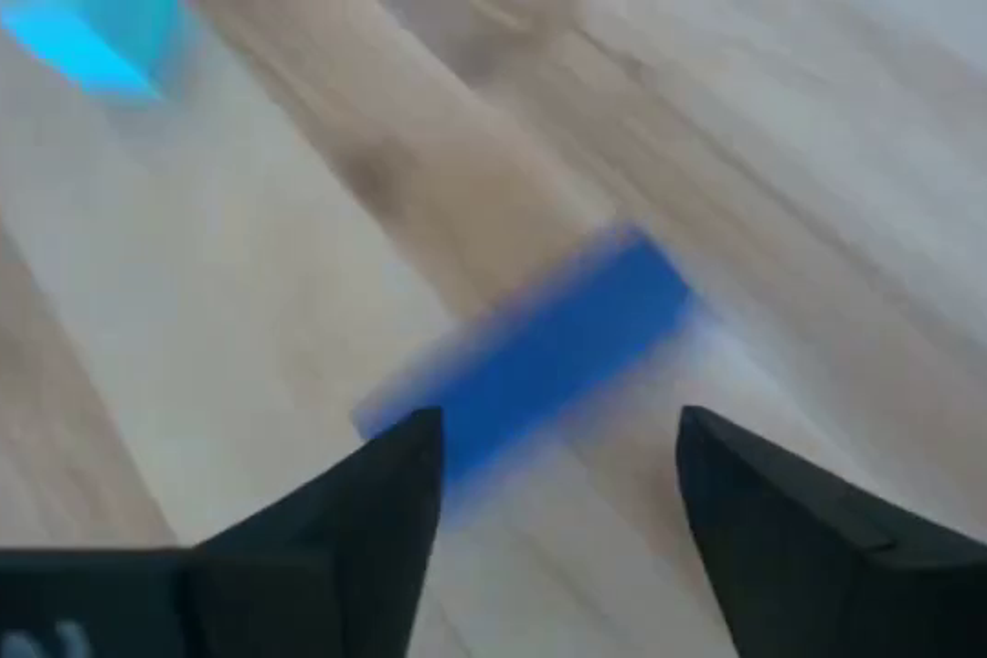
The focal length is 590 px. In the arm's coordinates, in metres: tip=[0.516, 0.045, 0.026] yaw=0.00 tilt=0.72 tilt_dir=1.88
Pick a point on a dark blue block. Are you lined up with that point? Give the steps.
Dark blue block: pixel (527, 357)
Where the gripper would land if lowered vertically: (581, 448)
Offset right in the picture: about -0.012 m
Offset up in the picture: about 0.021 m
Picture right, in the arm's axes = (cos(yaw), sin(yaw)) = (cos(0.00), sin(0.00)) = (1.000, 0.000)
Picture up, in the arm's axes = (-sin(yaw), cos(yaw)) = (0.000, 1.000)
Move = offset right * picture right + offset up * picture up = -0.012 * (1.000, 0.000) + 0.021 * (0.000, 1.000) = (-0.012, 0.021) m
Goal = tip + move = (0.516, 0.045) + (-0.012, 0.021) = (0.504, 0.066) m
Length of the move = sqrt((-0.012)^2 + 0.021^2) = 0.024 m
Lined up (within 0.02 m)? 0.024 >= 0.02, so no
